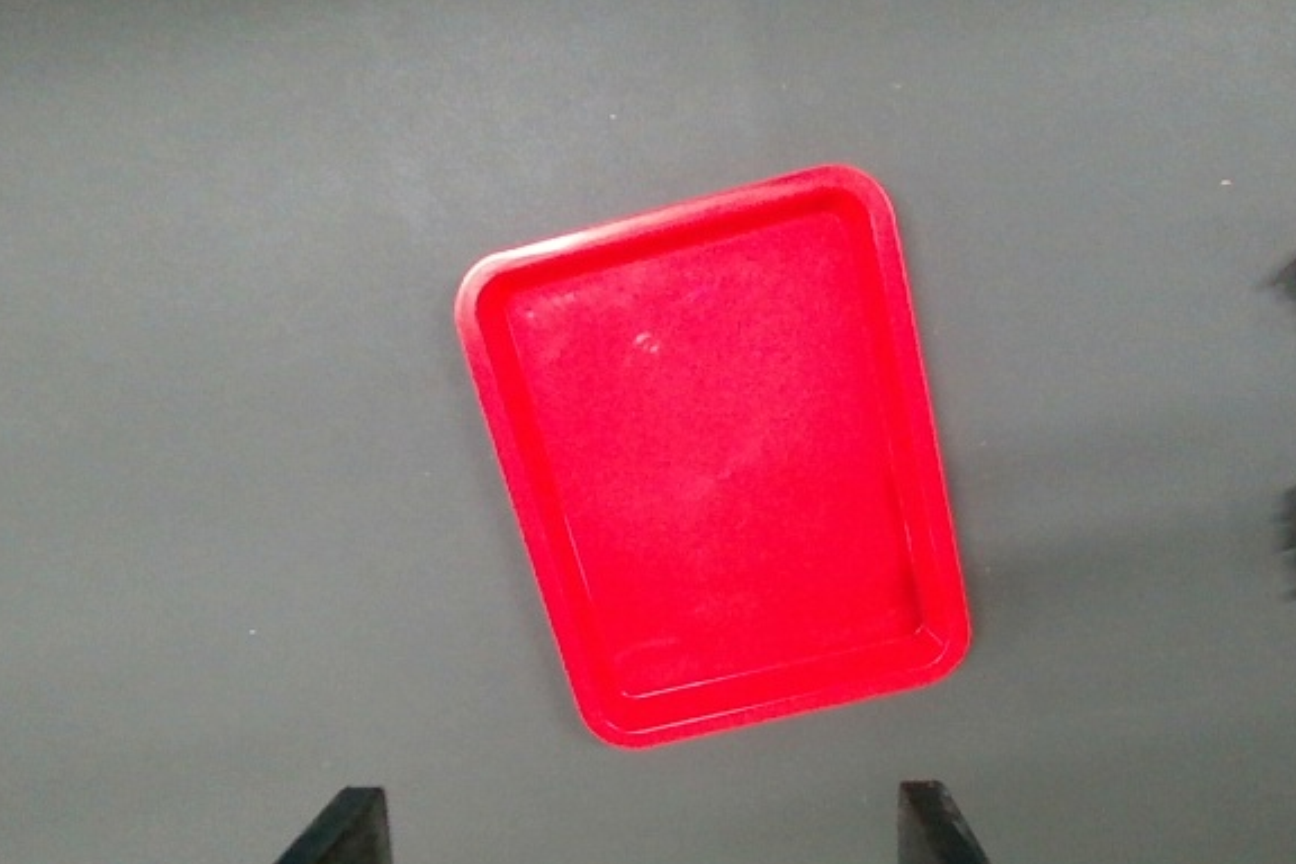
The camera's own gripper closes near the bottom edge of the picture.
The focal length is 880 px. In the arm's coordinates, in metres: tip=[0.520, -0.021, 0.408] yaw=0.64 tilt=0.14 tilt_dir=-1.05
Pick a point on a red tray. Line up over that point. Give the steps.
Red tray: pixel (718, 457)
Spot straight below the gripper: (696, 463)
Gap right in the picture ≈ 0.014 m
Gap up in the picture ≈ 0.003 m
Picture right, in the arm's axes = (cos(yaw), sin(yaw)) = (cos(0.64), sin(0.64)) = (0.802, 0.597)
Picture up, in the arm's axes = (-sin(yaw), cos(yaw)) = (-0.597, 0.802)
Move = gap right × picture right + gap up × picture up = 0.014 × (0.802, 0.597) + 0.003 × (-0.597, 0.802) = (0.009, 0.011) m
Goal = tip + move = (0.520, -0.021) + (0.009, 0.011) = (0.529, -0.010) m
Distance to move = √(0.009² + 0.011²) = 0.014 m
Already lined up (within 0.02 m)? 0.014 < 0.02, so yes
